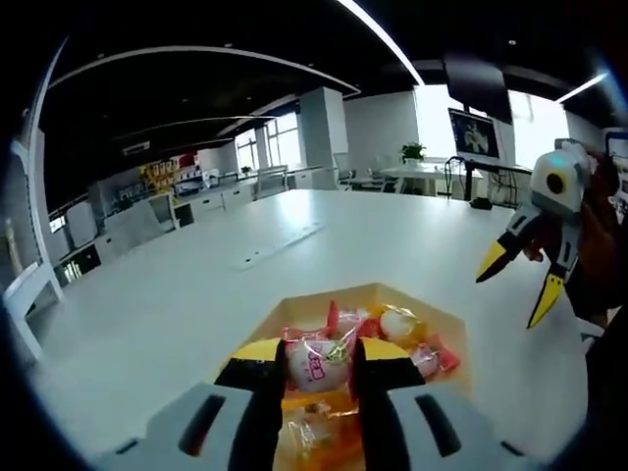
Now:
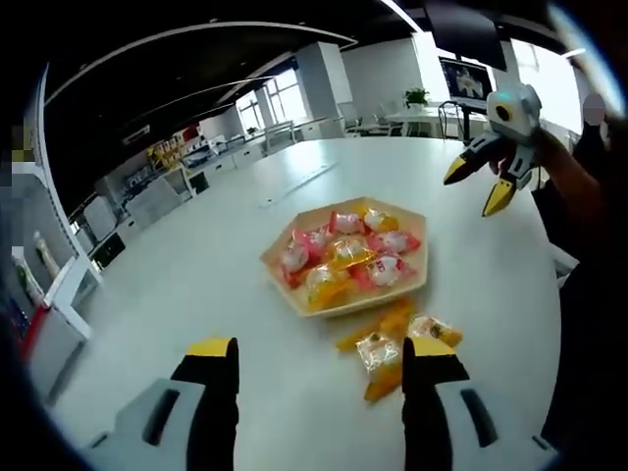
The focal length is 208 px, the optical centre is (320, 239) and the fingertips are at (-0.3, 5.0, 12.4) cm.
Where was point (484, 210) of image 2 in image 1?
[530, 320]
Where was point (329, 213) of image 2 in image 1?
[326, 303]
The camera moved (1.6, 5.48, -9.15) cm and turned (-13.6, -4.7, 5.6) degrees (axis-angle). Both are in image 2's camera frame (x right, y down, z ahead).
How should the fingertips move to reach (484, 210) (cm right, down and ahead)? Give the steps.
Same point in image 1: (530, 320)
Lens distortion: too large to triangulate
Estimated depth ~ 18.6 cm
Right of the camera ~ 19.3 cm
Down from the camera ~ -3.4 cm
From the fingertips = (right, down, depth) - fingertips = (19.3, -3.4, 18.6) - (-0.3, 5.0, 12.4) = (19.6, -8.4, 6.2) cm
Between the fingers? no
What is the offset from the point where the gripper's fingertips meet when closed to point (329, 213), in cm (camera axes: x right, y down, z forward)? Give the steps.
Same point in image 1: (326, 303)
Lens distortion: small
With the camera's turn undone = (326, 303) rotated by (13.6, 4.7, -5.6) degrees = (346, 250)
Disparity in y = 250 - 213 = 37 px
Pixels from centre = 250 - 239 = 11 px
Depth = (focal length * move down - pixels from centre * move ahead) / disparity = (208 * 5.48 - 11 * (-9.15)) / 37 = (1139.84 - (-100.65)) / 37 = 1240.49 / 37 = 33.5 cm
Right of the camera = (x - centre x) * depth / focal length = (329 - 320) * 33.5 / 208 = 1.4 cm
Down from the camera = (y - centre y) * depth / focal length = (213 - 239) * 33.5 / 208 = -4.2 cm
From the fingertips = (right, down, depth) - fingertips = (1.4, -4.2, 33.5) - (-0.3, 5.0, 12.4) = (1.7, -9.2, 21.1) cm
Between the fingers? no
